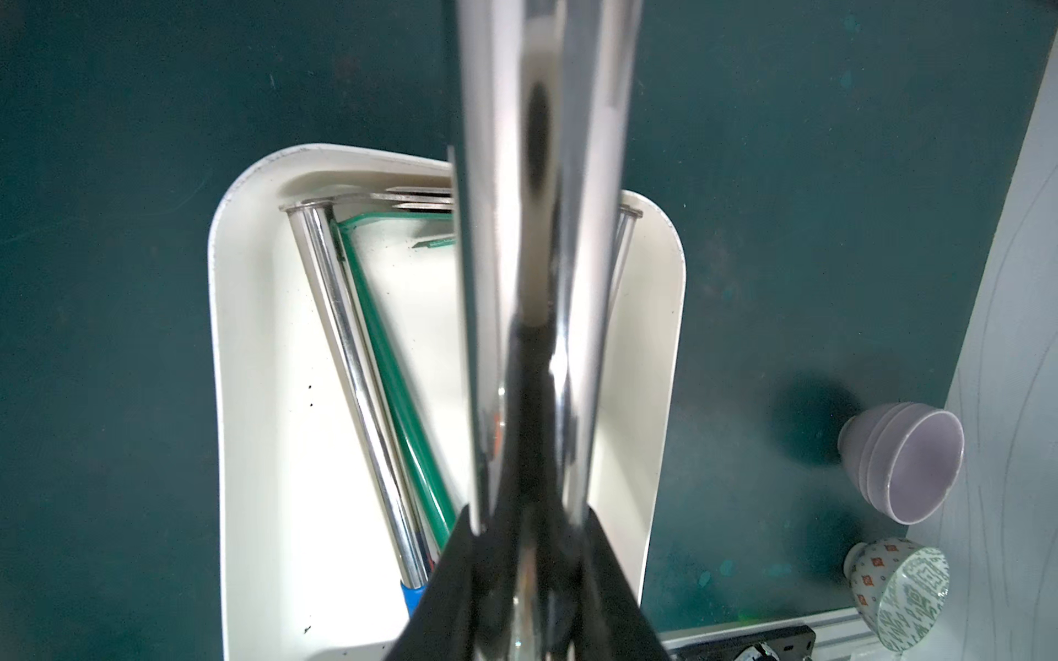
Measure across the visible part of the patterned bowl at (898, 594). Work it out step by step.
True size ~ 10.1 cm
Edge pixels: (856, 607), (949, 574)
Apparent size = sqrt((949 - 856)**2 + (607 - 574)**2) = 99 px
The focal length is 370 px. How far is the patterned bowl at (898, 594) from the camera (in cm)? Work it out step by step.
Distance from the camera = focal length * true size / apparent size = 370 * 10.1 / 99 = 37.7 cm
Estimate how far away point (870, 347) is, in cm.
39.4
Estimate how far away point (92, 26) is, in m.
0.194
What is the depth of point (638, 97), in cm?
28.2
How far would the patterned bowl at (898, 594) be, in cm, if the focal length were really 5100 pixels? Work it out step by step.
Distance from the camera = focal length * true size / apparent size = 5100 * 10.1 / 99 = 520.3 cm
